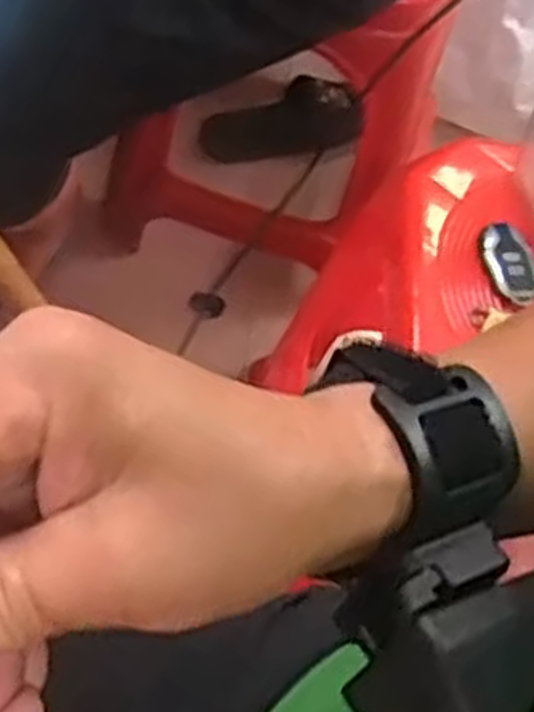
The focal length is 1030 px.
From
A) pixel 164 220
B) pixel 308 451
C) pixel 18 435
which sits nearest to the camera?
pixel 18 435

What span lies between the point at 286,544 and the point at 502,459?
0.236ft

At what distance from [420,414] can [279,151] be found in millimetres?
1104

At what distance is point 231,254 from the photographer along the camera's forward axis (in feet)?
3.801

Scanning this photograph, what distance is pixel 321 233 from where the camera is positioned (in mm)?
1105

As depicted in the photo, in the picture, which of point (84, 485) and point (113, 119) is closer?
point (84, 485)

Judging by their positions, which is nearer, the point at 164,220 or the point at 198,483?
the point at 198,483

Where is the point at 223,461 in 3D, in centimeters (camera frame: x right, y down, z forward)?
(-0.9, 2.1, 21.4)

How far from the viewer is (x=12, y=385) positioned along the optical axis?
0.207 metres

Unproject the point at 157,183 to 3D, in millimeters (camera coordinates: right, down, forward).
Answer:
(-121, -191, 1122)

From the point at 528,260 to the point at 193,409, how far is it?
54.4cm

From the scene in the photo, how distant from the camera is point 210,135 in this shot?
4.245 feet

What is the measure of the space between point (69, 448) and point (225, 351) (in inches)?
39.18

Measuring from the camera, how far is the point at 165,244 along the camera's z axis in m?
1.155

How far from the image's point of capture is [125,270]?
1.164 metres

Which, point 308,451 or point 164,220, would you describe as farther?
point 164,220

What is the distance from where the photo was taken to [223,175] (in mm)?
1319

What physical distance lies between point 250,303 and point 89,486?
0.973 m

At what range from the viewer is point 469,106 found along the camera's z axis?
1.355 m

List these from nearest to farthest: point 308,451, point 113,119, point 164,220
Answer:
point 308,451 → point 113,119 → point 164,220

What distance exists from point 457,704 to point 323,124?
44.82 inches

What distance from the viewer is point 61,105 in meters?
0.780

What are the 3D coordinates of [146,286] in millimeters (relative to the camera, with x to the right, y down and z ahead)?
(-139, -81, 1176)
